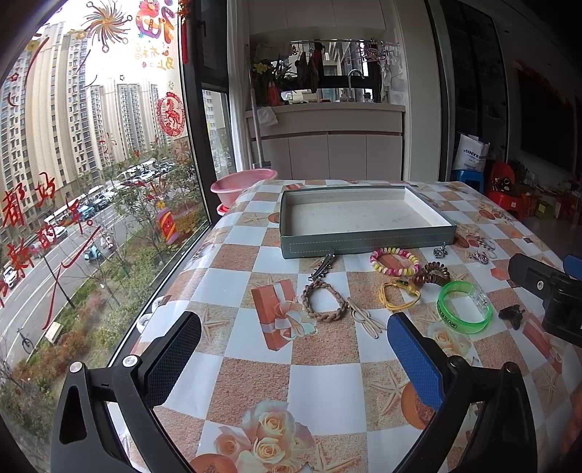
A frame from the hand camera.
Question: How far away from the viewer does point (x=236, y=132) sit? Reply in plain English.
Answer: The range from the camera to point (x=236, y=132) is 147.5 cm.

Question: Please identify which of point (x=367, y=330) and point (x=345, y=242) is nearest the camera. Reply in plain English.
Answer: Weighing point (x=367, y=330) against point (x=345, y=242) for camera distance, the nearer is point (x=367, y=330).

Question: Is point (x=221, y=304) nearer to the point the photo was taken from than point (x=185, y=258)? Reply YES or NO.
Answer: YES.

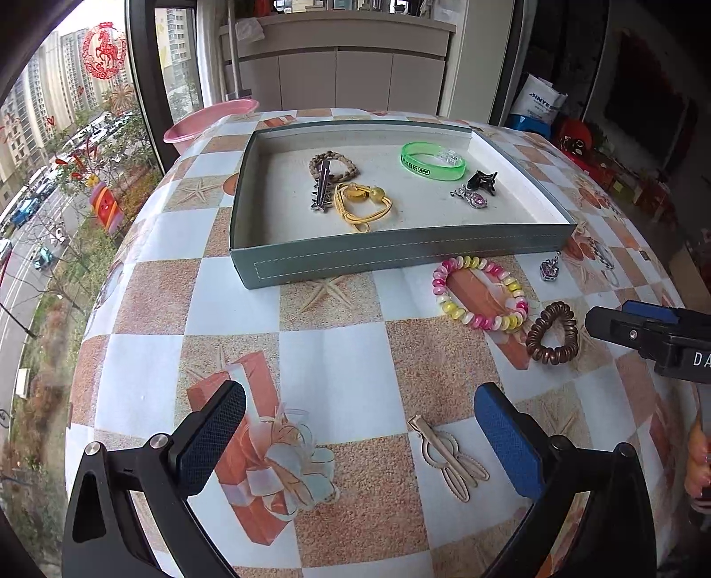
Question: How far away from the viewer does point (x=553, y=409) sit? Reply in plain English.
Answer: The range from the camera to point (x=553, y=409) is 13.2 cm.

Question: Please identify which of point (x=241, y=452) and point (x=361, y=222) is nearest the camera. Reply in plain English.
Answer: Weighing point (x=241, y=452) against point (x=361, y=222) for camera distance, the nearer is point (x=241, y=452).

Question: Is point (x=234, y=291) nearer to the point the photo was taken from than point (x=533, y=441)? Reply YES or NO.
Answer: NO.

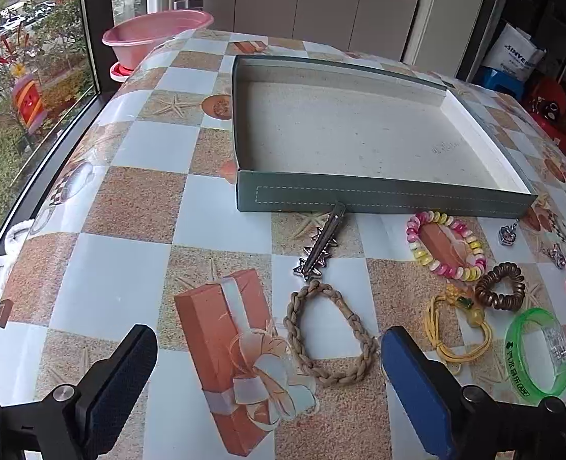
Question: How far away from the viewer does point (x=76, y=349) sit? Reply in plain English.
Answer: The range from the camera to point (x=76, y=349) is 13.1 cm.

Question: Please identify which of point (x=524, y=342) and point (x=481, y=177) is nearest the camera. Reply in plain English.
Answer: Weighing point (x=524, y=342) against point (x=481, y=177) for camera distance, the nearer is point (x=524, y=342).

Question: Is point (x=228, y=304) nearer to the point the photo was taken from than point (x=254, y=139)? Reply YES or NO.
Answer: YES.

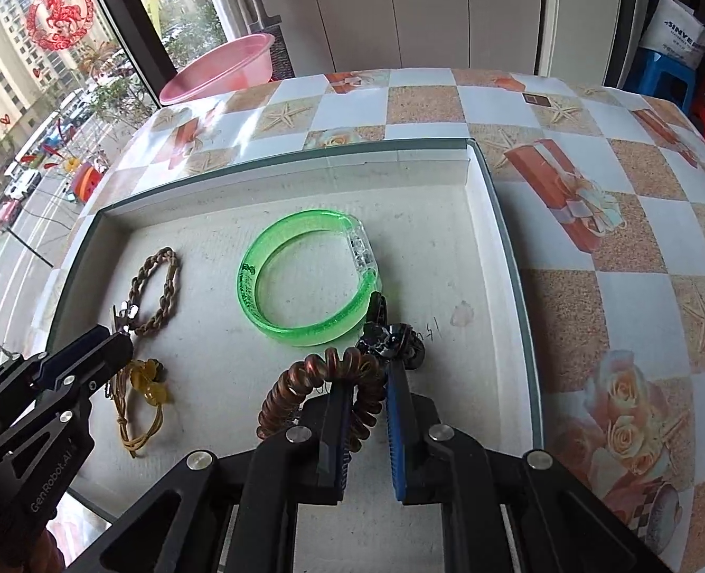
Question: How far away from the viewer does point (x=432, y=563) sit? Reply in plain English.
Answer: The range from the camera to point (x=432, y=563) is 9.7 cm.

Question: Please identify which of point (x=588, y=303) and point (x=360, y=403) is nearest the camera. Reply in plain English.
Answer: Weighing point (x=588, y=303) against point (x=360, y=403) for camera distance, the nearer is point (x=360, y=403).

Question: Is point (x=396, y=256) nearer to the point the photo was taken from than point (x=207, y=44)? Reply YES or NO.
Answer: YES.

